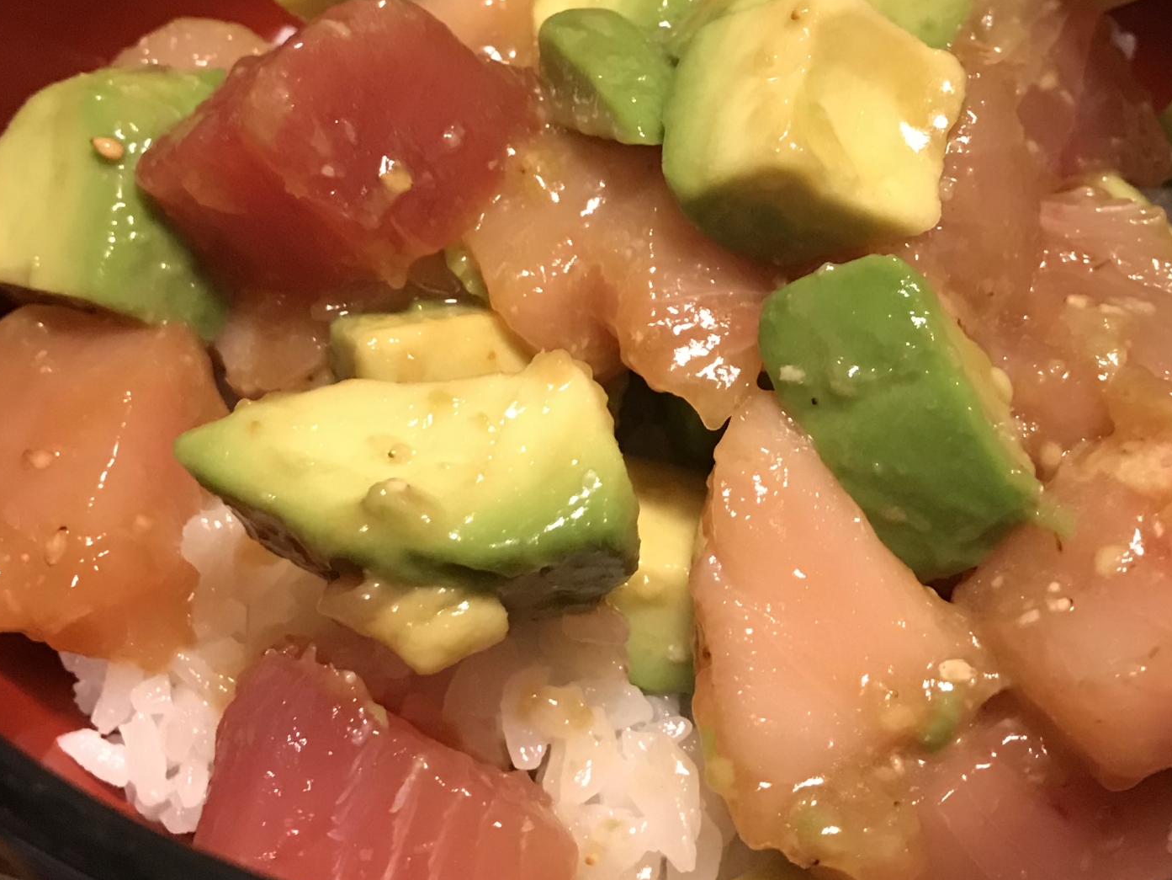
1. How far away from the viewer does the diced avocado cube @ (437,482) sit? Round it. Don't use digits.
sixteen centimetres
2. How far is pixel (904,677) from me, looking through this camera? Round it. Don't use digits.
sixteen centimetres
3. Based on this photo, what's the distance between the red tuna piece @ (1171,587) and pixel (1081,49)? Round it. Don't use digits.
five centimetres
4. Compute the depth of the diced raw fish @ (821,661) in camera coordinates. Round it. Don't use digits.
sixteen centimetres
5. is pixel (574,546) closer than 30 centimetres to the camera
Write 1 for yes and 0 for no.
1
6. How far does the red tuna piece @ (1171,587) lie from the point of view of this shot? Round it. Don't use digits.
sixteen centimetres
